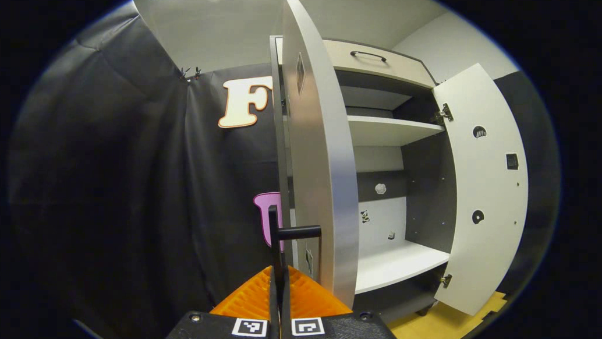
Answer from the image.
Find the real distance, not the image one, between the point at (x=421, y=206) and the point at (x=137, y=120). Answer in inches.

Straight line: 13.7 inches.

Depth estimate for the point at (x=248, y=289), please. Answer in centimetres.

The depth is 8.9 centimetres.

